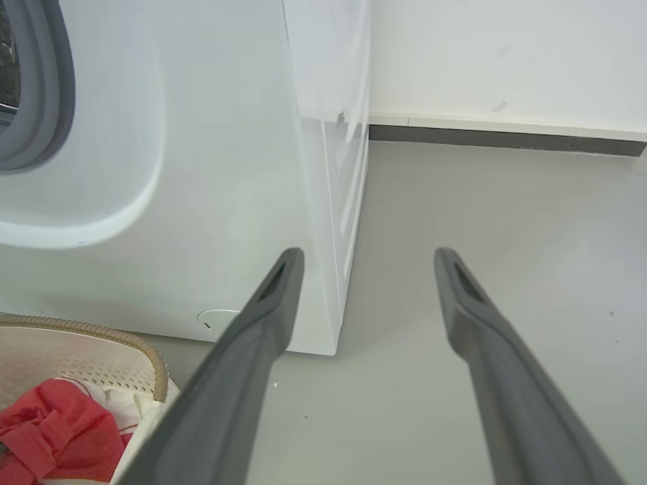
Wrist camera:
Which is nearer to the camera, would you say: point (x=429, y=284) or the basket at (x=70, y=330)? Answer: The basket at (x=70, y=330).
